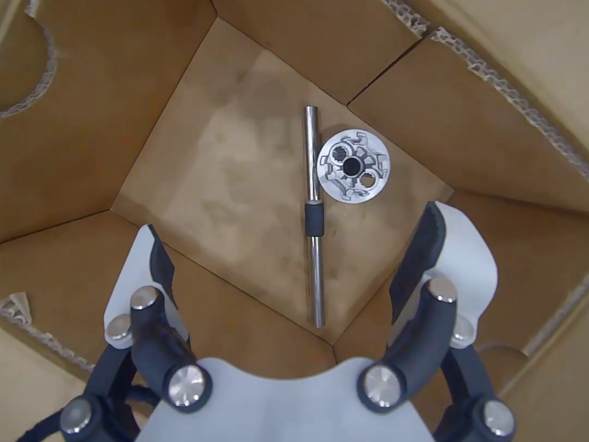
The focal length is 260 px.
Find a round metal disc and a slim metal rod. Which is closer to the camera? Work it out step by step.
Round metal disc: pixel (353, 175), depth: about 21.8 cm
Slim metal rod: pixel (313, 218), depth: about 25.9 cm
Depths: 21.8 < 25.9
Answer: round metal disc
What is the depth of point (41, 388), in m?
0.130
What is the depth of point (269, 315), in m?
0.285
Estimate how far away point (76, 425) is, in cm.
6.0
